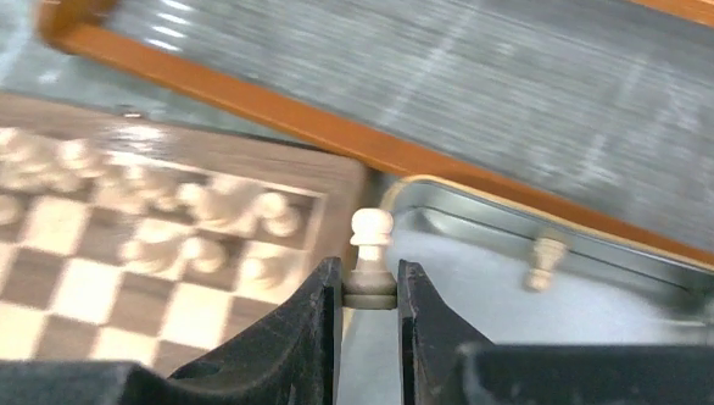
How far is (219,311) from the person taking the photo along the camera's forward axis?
0.911ft

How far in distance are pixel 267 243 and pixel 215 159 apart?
0.194 ft

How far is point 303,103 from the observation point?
317mm

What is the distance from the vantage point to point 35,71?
361 mm

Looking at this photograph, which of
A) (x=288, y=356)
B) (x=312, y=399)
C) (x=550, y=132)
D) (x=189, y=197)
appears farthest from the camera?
(x=550, y=132)

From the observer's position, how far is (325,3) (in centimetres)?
35.8

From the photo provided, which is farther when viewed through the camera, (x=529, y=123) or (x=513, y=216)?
(x=529, y=123)

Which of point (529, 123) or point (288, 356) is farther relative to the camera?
point (529, 123)

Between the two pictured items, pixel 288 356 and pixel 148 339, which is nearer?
pixel 288 356

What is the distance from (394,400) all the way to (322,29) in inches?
9.24

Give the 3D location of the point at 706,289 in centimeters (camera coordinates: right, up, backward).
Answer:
(18.0, -4.5, -25.8)

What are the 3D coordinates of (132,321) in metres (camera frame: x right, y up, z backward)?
(-0.116, -0.061, -0.280)

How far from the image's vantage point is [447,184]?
0.258m

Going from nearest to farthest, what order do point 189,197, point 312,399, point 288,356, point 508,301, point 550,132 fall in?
point 288,356, point 312,399, point 189,197, point 508,301, point 550,132

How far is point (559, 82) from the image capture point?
1.077 ft

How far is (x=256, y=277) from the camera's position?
0.279m

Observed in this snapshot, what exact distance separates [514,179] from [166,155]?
202 millimetres

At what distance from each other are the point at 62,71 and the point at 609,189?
0.356 meters

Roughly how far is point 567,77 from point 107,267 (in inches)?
11.52

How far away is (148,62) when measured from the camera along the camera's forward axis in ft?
1.071

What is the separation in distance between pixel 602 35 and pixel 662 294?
0.170 metres

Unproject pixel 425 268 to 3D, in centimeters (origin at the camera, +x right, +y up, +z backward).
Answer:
(3.9, -3.7, -29.7)

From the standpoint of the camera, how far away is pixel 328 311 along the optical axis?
0.128m
